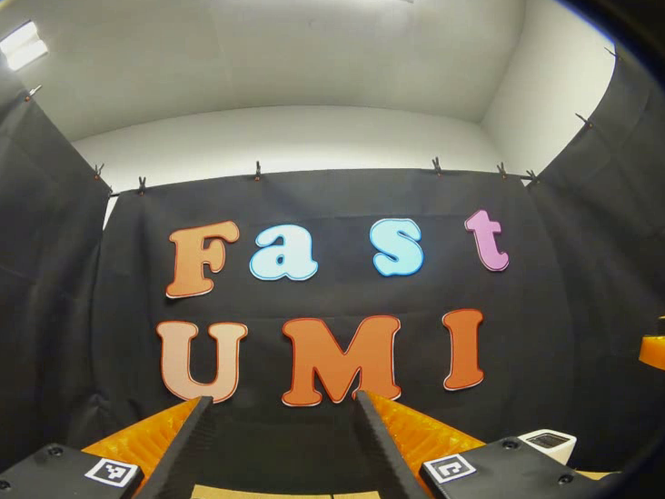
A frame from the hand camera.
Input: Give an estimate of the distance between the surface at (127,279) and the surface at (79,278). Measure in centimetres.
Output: About 18.8 centimetres, straight-line.
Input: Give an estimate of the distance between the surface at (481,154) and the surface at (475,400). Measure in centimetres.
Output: About 223.5 centimetres, straight-line.
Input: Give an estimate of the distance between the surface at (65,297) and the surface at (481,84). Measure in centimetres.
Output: About 299.9 centimetres, straight-line.
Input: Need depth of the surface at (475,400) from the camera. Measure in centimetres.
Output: 69.8 centimetres or so.
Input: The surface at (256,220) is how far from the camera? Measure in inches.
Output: About 39.9 inches from the camera.
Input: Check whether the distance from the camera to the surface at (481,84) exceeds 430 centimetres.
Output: No
